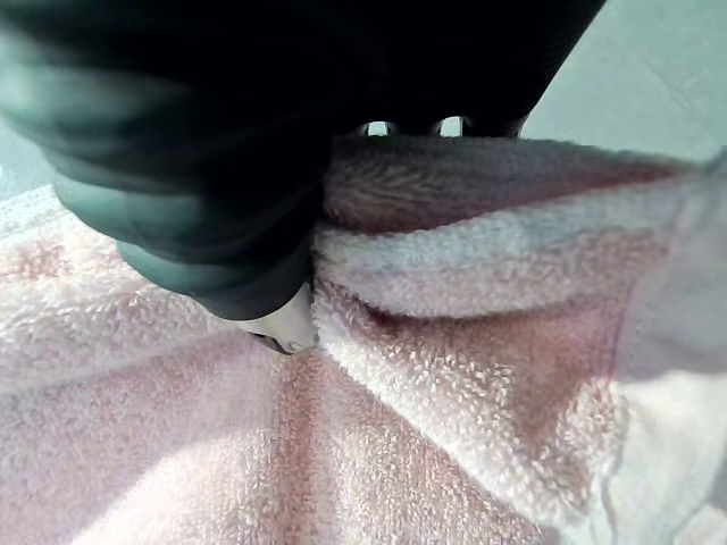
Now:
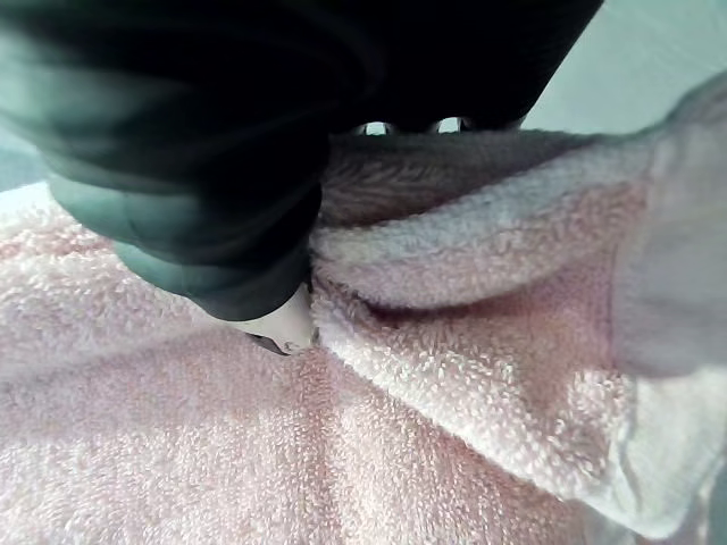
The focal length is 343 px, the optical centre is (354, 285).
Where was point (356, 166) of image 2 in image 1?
moved
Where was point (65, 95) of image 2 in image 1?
on the gripper
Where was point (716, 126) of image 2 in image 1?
out of view
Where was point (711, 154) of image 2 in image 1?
out of view
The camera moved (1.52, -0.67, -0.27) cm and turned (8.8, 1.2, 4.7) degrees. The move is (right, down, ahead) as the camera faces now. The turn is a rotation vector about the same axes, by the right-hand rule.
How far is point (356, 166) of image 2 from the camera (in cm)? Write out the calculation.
In image 1: it moved, so can't triangulate
Depth ≈ 8.6 cm
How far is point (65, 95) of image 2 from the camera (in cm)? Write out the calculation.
In image 1: it moves with the camera, so can't triangulate
Depth ≈ 3.7 cm
